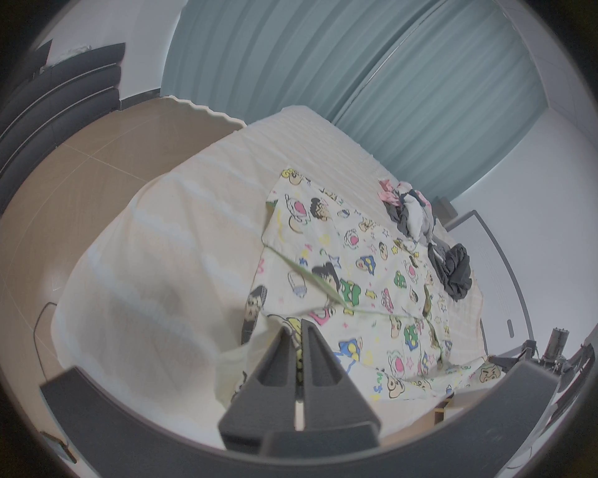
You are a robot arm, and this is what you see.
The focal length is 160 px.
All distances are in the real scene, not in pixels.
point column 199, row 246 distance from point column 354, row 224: 306 mm
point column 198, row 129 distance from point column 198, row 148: 292 mm
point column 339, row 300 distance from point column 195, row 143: 1194 mm
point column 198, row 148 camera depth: 828 mm
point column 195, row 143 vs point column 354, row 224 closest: Point column 354, row 224
